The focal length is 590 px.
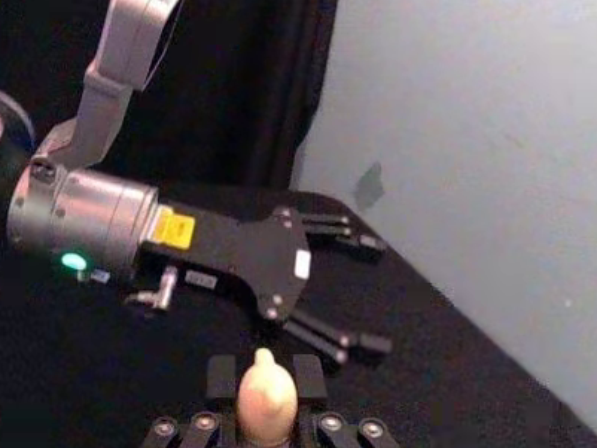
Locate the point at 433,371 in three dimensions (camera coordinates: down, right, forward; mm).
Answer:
(125, 114, 523)

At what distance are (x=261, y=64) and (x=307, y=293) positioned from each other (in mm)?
469

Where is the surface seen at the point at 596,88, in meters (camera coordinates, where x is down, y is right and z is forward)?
(-0.114, 0.246, 0.507)

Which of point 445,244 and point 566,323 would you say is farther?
point 445,244

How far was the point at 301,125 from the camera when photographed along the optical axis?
0.971m

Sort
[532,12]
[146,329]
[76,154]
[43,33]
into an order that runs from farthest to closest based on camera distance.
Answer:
1. [43,33]
2. [532,12]
3. [146,329]
4. [76,154]

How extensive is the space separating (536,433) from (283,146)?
1.996ft

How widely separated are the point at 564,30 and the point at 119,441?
49.5 centimetres

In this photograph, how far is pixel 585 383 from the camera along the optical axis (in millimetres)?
514

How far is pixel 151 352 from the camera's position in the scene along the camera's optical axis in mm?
448

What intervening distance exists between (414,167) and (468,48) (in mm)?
151

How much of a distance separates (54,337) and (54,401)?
70 mm

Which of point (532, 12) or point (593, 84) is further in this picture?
point (532, 12)

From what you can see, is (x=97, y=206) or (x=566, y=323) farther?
(x=566, y=323)

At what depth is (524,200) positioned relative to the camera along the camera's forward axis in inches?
22.58

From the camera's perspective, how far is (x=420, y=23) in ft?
2.354

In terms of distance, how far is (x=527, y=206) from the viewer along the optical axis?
0.570m

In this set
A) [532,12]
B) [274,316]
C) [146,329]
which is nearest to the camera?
[274,316]

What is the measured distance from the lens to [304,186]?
0.985 m

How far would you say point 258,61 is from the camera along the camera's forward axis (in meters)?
0.930

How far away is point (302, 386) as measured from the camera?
0.150 metres

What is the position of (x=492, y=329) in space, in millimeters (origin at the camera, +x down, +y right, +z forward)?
(103, 189, 607)

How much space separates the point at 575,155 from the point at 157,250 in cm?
38.1
